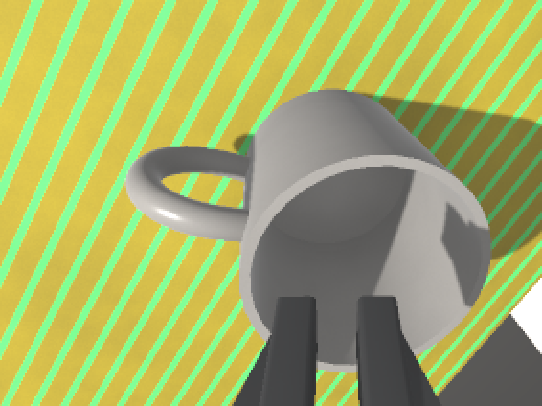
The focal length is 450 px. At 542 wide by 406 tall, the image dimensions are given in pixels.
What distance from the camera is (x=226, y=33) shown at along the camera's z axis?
0.574 ft

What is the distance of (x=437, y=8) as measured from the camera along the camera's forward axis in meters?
0.171

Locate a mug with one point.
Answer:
(334, 221)

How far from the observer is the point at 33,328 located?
0.231m

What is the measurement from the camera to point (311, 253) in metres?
0.202

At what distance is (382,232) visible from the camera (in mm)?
201

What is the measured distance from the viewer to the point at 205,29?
174 mm

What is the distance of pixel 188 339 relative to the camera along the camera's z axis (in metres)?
0.238
